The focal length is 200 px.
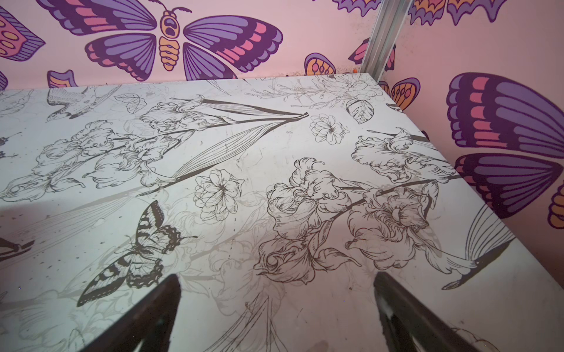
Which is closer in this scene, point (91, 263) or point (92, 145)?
point (91, 263)

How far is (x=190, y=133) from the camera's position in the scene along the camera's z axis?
0.281 meters

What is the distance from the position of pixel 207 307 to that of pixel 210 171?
13.5 centimetres

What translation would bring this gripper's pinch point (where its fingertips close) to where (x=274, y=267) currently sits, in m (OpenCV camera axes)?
(-0.004, 0.026, 0.079)

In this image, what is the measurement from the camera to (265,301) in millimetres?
158

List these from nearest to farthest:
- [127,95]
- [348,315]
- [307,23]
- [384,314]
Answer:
[384,314]
[348,315]
[127,95]
[307,23]

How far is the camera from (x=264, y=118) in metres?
0.308

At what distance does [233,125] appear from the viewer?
296 millimetres

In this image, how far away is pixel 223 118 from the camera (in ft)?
0.997

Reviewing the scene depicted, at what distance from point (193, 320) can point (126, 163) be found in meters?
0.191

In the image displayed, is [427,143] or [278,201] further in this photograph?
[427,143]

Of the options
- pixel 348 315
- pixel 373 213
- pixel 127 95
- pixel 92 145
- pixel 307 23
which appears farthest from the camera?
pixel 307 23

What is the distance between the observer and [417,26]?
337 millimetres

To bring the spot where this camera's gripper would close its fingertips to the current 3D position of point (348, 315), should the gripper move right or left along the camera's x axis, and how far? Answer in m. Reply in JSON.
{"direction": "right", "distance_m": 0.055}

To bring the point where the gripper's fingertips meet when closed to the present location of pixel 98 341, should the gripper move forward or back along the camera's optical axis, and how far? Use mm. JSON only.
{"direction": "back", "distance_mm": 35}

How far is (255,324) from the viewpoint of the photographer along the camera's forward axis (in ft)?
0.488

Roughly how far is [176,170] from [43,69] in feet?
1.122

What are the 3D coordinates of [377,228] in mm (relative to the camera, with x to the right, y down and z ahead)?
(101, 51, 201)

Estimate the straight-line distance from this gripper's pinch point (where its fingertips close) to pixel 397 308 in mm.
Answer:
50

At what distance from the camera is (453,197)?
227 mm

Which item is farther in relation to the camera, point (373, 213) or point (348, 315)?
point (373, 213)

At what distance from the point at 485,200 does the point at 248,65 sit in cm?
43.3

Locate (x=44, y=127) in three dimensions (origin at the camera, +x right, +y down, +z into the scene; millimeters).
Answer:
(-328, -61, 276)

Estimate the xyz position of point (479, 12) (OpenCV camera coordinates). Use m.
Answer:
(0.254, -0.190, 0.247)

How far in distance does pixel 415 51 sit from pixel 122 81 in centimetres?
53.8

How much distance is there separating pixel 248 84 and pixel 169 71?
0.157m

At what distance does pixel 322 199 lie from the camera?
21.9 centimetres
